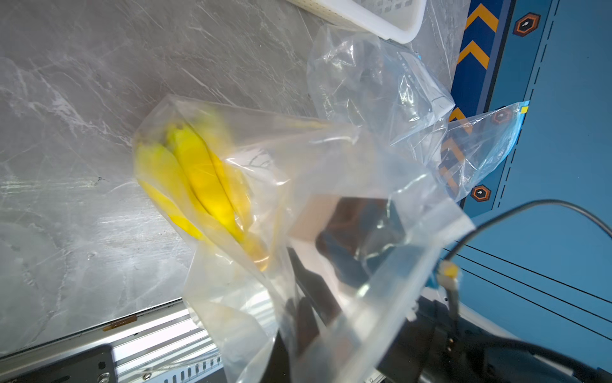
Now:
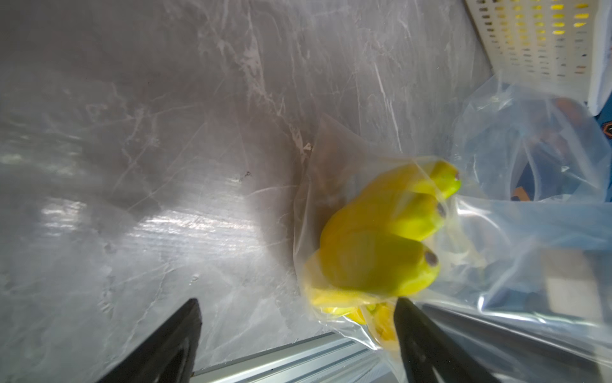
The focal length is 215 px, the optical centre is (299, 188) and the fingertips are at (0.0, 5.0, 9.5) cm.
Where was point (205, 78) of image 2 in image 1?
[30, 129]
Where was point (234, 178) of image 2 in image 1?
[90, 184]
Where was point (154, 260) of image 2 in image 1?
[52, 248]
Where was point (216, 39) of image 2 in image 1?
[26, 103]
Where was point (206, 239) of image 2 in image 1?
[87, 228]
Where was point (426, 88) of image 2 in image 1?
[255, 66]
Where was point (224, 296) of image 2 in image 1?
[124, 263]
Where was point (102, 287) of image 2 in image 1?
[21, 271]
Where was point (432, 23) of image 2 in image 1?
[232, 15]
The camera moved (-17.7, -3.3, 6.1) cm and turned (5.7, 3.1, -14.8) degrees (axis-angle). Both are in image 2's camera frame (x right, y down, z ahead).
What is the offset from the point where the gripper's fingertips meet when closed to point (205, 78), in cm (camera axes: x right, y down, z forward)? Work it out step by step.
Match in image 1: (30, 129)
Lens distortion: small
Without the rotation = (30, 129) rotated by (-5.7, -3.1, 14.8) degrees = (32, 78)
Shift in x = 32 - 205 = -173 px
Pixels from centre = 32 - 299 = -267 px
Depth = (focal length * move right - pixels from centre * move ahead) / shift = (215 * (-17.7) - (-267) * 6.1) / (-173) = (-3805.5 - (-1628.7)) / (-173) = -2176.8 / (-173) = 12.6 cm
Right of the camera ≈ -5.5 cm
Down from the camera ≈ -6.0 cm
From the fingertips = (right, down, depth) - fingertips = (-5.5, -6.0, 12.6) - (0.0, 5.0, 9.5) = (-5.5, -11.0, 3.1) cm
Is that point where the fingertips would close? no
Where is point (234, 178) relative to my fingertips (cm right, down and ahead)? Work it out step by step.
Match in image 1: (90, 184)
Lens distortion: small
Without the rotation = (90, 184) rotated by (-5.7, -3.1, 14.8) degrees = (74, 148)
Shift in x = 74 - 234 = -160 px
Pixels from centre = 74 - 299 = -225 px
Depth = (focal length * move right - pixels from centre * move ahead) / shift = (215 * (-17.7) - (-225) * 6.1) / (-160) = (-3805.5 - (-1372.5)) / (-160) = -2433 / (-160) = 15.2 cm
Right of the camera = (x - centre x) * depth / focal length = (234 - 299) * 15.2 / 215 = -4.6 cm
Down from the camera = (y - centre y) * depth / focal length = (178 - 188) * 15.2 / 215 = -0.7 cm
From the fingertips = (right, down, depth) - fingertips = (-4.6, -0.7, 15.2) - (0.0, 5.0, 9.5) = (-4.6, -5.7, 5.7) cm
Is that point where the fingertips would close? no
